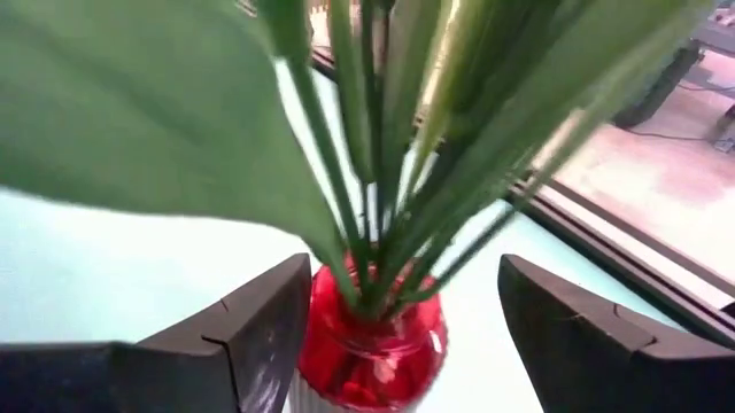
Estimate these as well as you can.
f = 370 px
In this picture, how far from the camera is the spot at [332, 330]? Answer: Looks like 10.0 centimeters.
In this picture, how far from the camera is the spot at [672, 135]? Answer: Looks like 217.0 centimeters.
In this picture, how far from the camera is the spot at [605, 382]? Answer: Looks like 6.3 centimeters.
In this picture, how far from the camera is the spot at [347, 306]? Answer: Looks like 9.8 centimeters.
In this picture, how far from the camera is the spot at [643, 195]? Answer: Looks like 175.3 centimeters.
